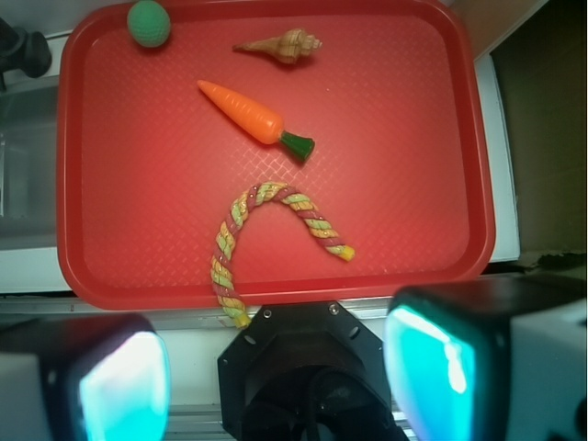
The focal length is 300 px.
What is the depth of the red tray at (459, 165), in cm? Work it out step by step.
Real size ≈ 40.2 cm
Edges: (58, 158), (484, 143)
Size in pixels = √((484 − 58)² + (158 − 143)²) = 426 px
Distance from the camera = focal length × real size ÷ size in pixels = 300 × 40.2 ÷ 426 = 28.3 cm
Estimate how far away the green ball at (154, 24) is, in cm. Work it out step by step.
Real size ≈ 3.9 cm
Edges: (128, 24), (170, 24)
Size in pixels = 170 − 128 = 42 px
Distance from the camera = focal length × real size ÷ size in pixels = 300 × 3.9 ÷ 42 = 27.9 cm
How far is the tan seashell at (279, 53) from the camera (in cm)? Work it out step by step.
Real size ≈ 2.3 cm
Edges: (275, 38), (282, 63)
Size in pixels = √((282 − 275)² + (63 − 38)²) = 26 px
Distance from the camera = focal length × real size ÷ size in pixels = 300 × 2.3 ÷ 26 = 26.5 cm
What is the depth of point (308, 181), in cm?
28.4
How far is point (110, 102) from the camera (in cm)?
28.8
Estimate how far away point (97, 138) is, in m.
0.285
